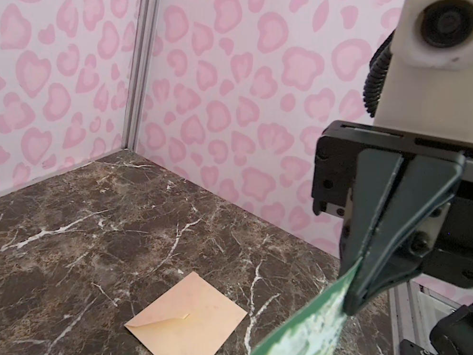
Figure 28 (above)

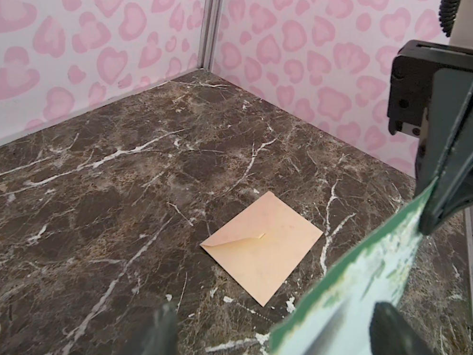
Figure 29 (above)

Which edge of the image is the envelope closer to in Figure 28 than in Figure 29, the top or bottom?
bottom

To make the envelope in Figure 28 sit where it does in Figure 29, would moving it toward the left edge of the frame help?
no

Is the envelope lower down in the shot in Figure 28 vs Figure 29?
yes

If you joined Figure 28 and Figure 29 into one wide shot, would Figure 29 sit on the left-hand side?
yes

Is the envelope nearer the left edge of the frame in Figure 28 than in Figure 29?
yes

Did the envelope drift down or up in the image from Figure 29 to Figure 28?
down

